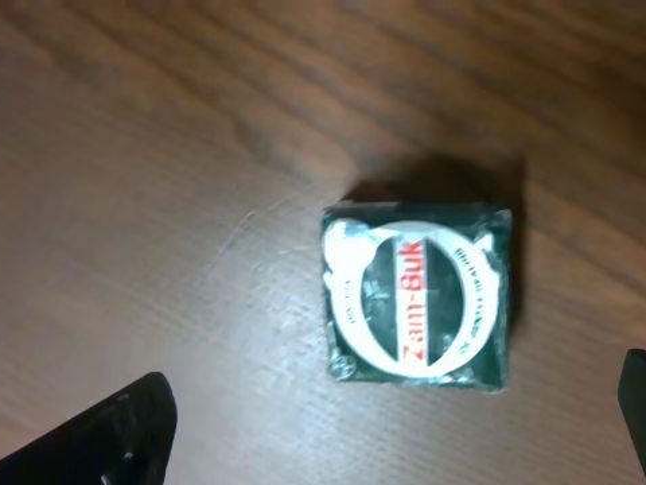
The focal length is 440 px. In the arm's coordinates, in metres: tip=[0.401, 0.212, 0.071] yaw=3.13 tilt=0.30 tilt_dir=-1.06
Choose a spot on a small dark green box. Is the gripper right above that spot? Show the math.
Small dark green box: at (413, 256)
Spot straight below the gripper: (410, 316)
Error right in the image ≈ 0.001 m
Error up in the image ≈ 0.021 m
Image right, in the arm's axes = (cos(yaw), sin(yaw)) = (cos(3.13), sin(3.13)) = (-1.000, 0.012)
Image up, in the arm's axes = (-sin(yaw), cos(yaw)) = (-0.012, -1.000)
Move = error right × image right + error up × image up = 0.001 × (-1.000, 0.012) + 0.021 × (-0.012, -1.000) = (-0.001, -0.021) m
Target = tip + move = (0.401, 0.212) + (-0.001, -0.021) = (0.400, 0.191) m
Distance to move = √((-0.001)² + (-0.021)²) = 0.021 m
Lined up (within 0.02 m)? 0.021 ≥ 0.02, so no
